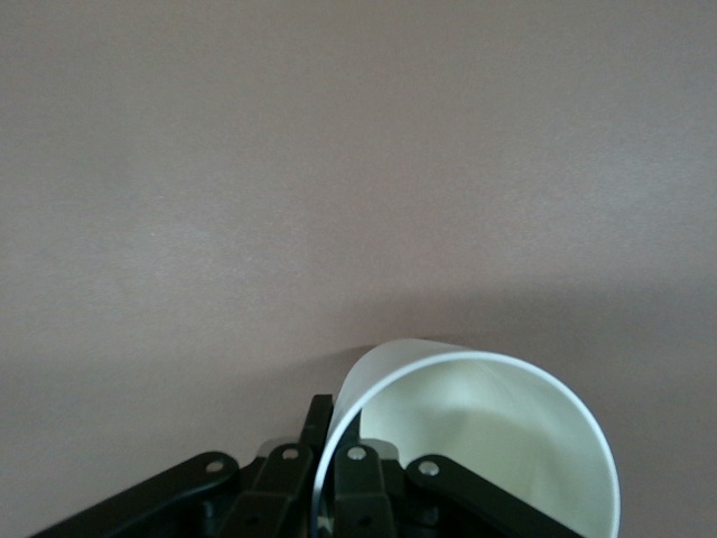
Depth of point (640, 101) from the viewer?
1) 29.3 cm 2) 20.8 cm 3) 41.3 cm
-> 2)
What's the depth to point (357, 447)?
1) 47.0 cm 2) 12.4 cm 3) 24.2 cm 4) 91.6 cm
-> 2)
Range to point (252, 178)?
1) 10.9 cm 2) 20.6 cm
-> 2)
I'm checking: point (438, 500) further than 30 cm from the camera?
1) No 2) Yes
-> 1)
